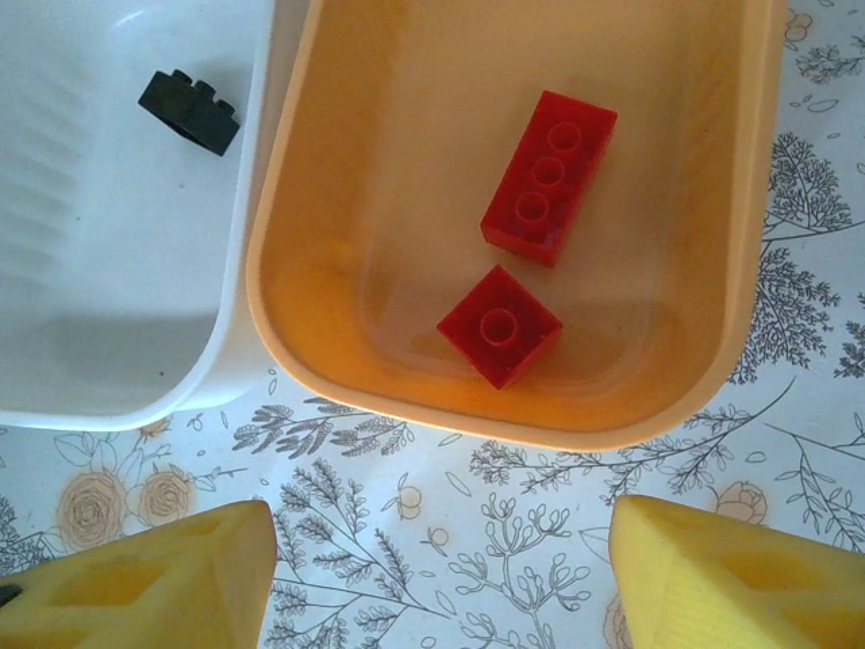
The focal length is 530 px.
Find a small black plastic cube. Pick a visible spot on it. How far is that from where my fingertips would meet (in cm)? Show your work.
Where the fingertips would meet: at (443, 525), depth ~ 9.3 cm
Small black plastic cube: at (184, 107), depth ~ 24.5 cm
Forward = object depth - fingertip depth = 24.5 - 9.3 = 15.2 cm
Right of the fingertips ~ -11.9 cm
Down from the fingertips ~ -13.7 cm
Total distance = sqrt(forward**2 + right**2 + down**2) = sqrt(15.2**2 + (-11.9)**2 + (-13.7)**2) = 23.7 cm
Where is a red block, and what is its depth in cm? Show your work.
Pixel: (530, 217)
Edge pixels: (514, 252), (582, 103)
Size in the image = sqrt((582 - 514)**2 + (252 - 103)**2) = 164 px
Physical size ~ 6.5 cm
Depth = focal length * physical size / size in the image = 530 * 6.5 / 164 = 21.0 cm
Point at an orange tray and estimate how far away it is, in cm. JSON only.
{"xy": [412, 98], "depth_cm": 25.4}
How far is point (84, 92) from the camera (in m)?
0.289
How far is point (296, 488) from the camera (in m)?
0.236
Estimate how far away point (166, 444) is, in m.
0.254
